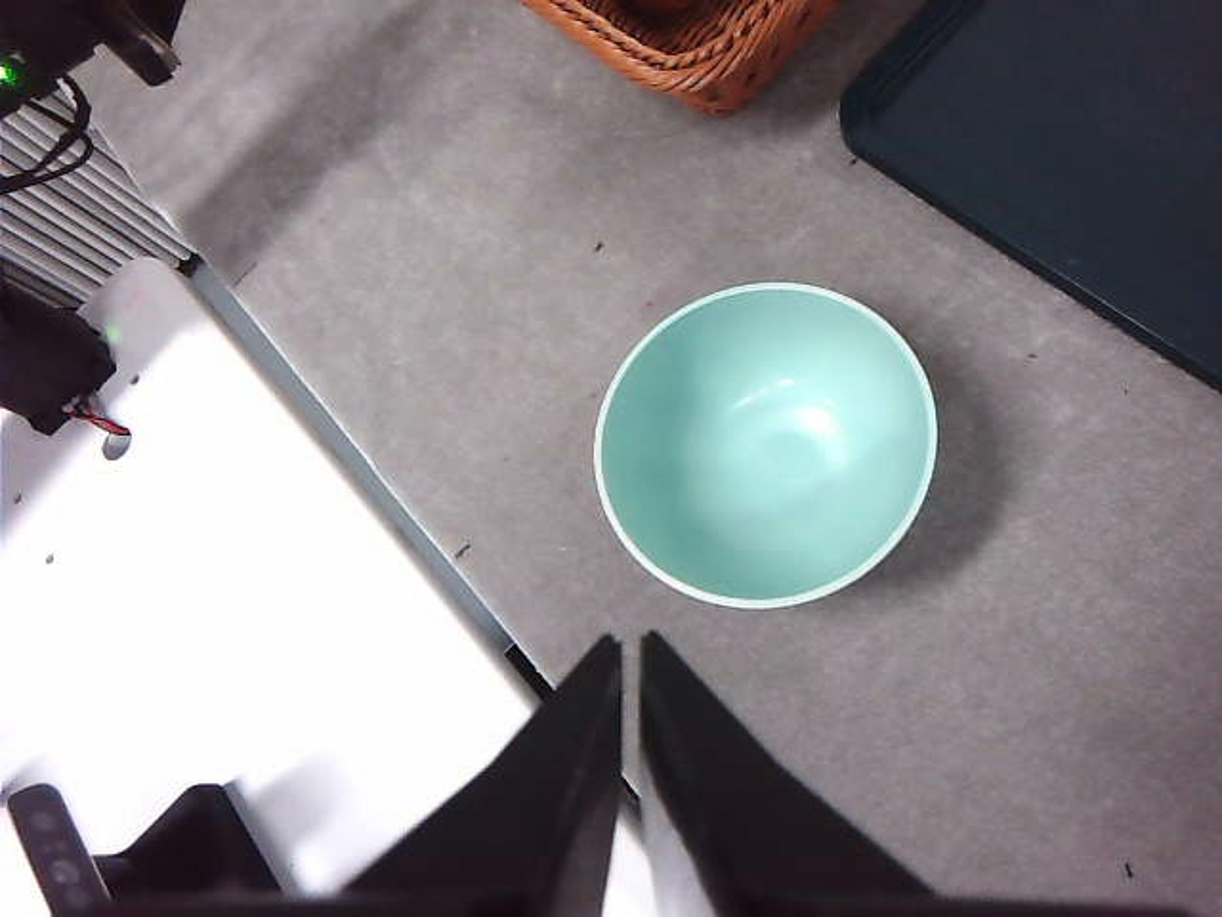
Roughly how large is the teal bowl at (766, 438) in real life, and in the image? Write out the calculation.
Physical size ≈ 12.5 cm
Edge pixels: (596, 445), (934, 445)
Size in pixels = 934 - 596 = 338 px
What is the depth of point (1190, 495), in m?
0.302
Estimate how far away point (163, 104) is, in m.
0.553
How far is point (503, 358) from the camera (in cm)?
41.2
